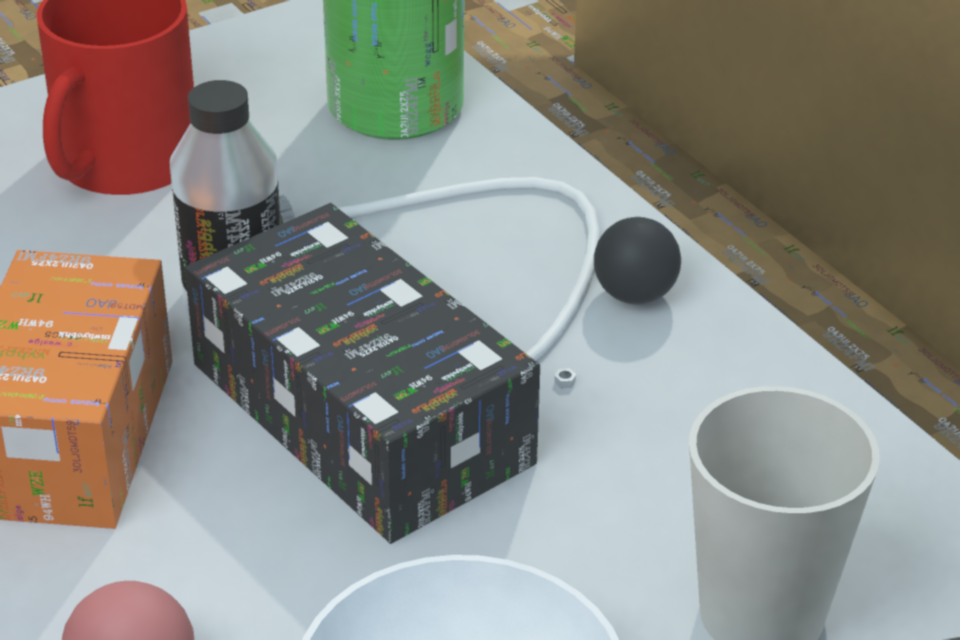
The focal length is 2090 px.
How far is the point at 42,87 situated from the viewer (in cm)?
129.0

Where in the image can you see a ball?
(637, 260)

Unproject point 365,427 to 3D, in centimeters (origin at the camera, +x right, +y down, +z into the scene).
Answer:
(-5.2, 4.9, 95.1)

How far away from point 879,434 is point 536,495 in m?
0.178

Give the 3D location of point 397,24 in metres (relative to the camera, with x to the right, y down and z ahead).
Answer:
(-0.047, -0.169, 1.192)

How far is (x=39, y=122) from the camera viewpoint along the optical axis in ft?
4.131

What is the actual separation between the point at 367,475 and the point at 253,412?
100mm

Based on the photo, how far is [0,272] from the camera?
114.2 cm

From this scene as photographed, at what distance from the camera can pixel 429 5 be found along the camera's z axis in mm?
1191

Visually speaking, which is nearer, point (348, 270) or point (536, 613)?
point (536, 613)

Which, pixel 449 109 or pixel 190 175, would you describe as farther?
pixel 449 109

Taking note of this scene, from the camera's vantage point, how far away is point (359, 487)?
3.218 ft

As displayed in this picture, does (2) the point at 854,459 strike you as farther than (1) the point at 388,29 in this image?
No

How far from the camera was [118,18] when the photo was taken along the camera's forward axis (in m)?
1.220

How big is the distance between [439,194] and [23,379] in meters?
0.312

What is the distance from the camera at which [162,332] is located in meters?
1.054

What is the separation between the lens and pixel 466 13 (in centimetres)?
271.8

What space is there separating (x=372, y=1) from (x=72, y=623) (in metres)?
0.449
